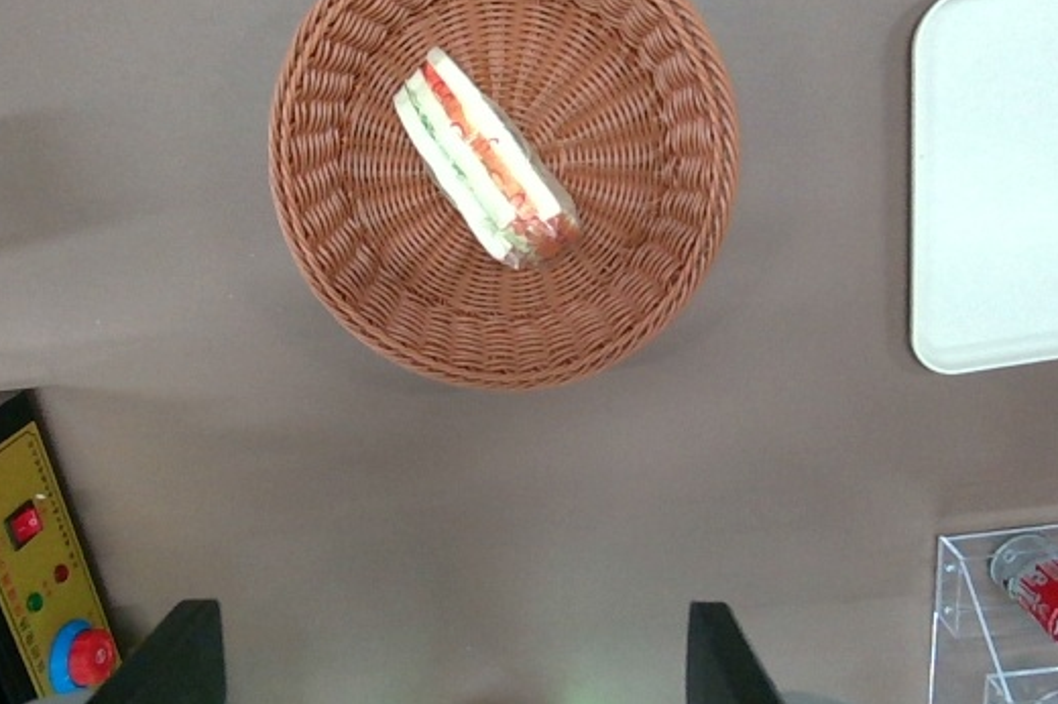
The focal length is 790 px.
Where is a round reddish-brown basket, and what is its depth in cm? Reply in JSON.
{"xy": [353, 269], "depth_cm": 54.0}
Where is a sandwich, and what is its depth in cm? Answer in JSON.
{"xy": [487, 163], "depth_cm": 45.0}
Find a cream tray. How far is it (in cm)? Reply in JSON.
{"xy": [1044, 167], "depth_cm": 54.1}
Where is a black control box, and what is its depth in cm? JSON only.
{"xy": [9, 554], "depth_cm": 55.4}
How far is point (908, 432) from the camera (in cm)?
61.1
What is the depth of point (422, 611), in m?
0.67
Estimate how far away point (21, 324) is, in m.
0.58
